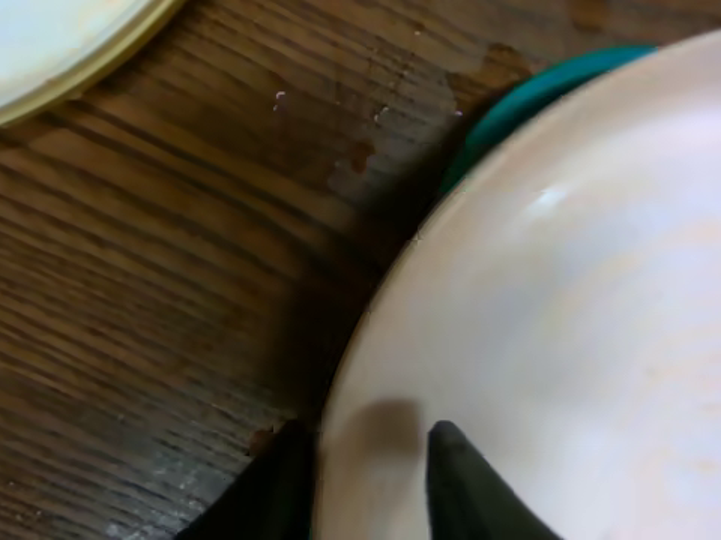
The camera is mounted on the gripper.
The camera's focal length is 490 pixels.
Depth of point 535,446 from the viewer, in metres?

0.109 metres.

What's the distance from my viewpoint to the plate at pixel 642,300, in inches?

4.2 inches.

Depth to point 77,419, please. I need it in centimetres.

12.0 centimetres.

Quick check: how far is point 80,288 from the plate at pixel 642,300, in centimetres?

13.1 centimetres.

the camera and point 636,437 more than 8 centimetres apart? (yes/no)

Yes.

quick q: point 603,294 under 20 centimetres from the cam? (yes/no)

Yes.

